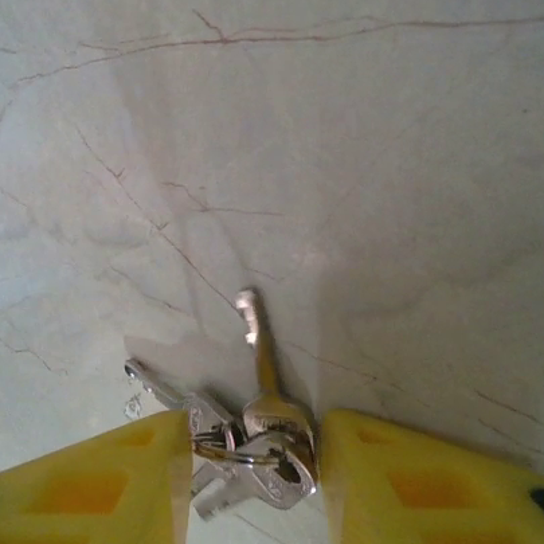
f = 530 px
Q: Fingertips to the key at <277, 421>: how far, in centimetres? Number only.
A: 0.5
